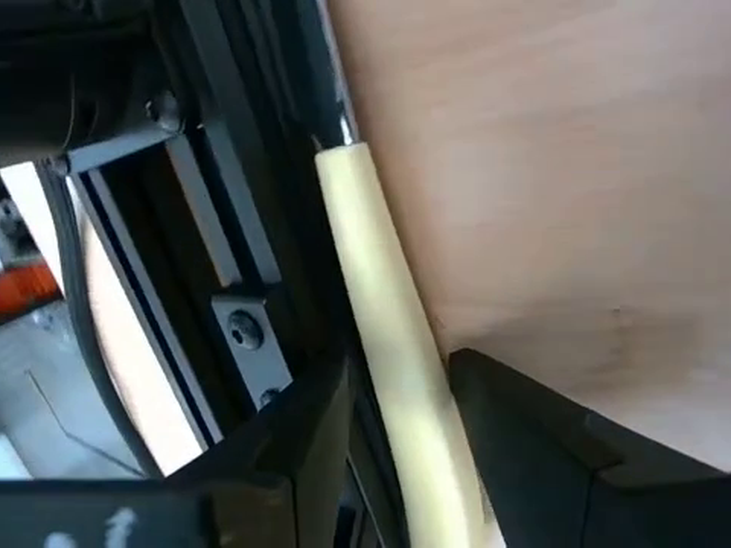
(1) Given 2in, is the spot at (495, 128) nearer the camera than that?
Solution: no
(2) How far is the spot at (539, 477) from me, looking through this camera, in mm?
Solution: 72mm
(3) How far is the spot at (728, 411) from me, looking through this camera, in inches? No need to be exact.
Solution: 3in
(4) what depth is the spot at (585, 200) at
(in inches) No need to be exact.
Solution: 3in
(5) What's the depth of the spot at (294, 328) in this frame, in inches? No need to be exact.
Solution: 4in
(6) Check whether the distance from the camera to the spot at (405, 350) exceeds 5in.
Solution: no
